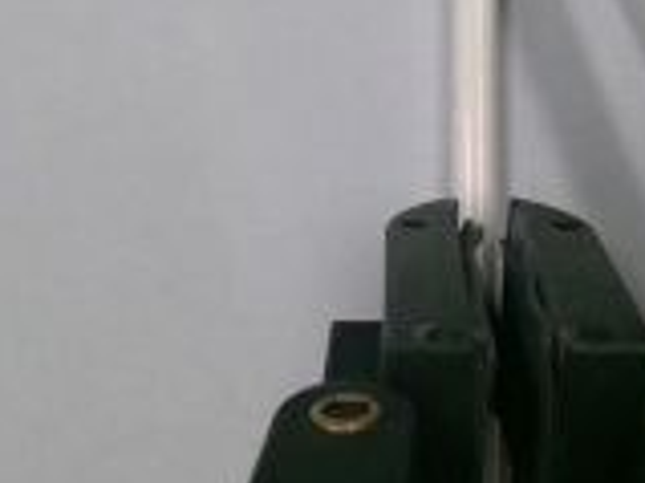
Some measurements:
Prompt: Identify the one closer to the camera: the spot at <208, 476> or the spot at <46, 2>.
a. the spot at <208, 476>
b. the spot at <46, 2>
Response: a

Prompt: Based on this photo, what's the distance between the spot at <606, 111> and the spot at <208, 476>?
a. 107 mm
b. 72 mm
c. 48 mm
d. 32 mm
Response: b

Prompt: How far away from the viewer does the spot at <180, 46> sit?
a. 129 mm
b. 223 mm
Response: a

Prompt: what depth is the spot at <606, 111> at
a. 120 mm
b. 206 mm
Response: a

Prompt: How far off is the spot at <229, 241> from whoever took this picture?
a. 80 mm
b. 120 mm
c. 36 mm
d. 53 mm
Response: b

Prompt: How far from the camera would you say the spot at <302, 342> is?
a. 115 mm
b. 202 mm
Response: a

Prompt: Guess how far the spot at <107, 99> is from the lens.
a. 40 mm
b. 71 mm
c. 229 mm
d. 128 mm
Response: d

